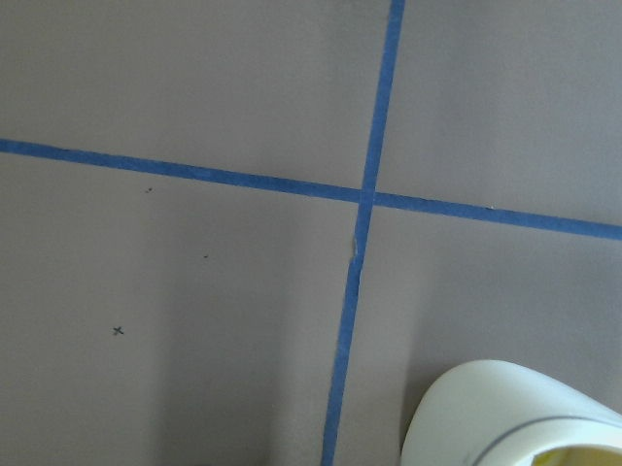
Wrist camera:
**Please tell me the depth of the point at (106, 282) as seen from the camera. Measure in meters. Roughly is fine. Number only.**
0.34

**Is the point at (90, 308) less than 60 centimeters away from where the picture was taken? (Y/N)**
Y

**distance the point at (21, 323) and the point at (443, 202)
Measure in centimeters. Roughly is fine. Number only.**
33

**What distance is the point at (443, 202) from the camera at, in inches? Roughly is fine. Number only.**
13

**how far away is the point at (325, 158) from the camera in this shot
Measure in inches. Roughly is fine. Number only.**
13

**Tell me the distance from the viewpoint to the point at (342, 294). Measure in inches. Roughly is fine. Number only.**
13

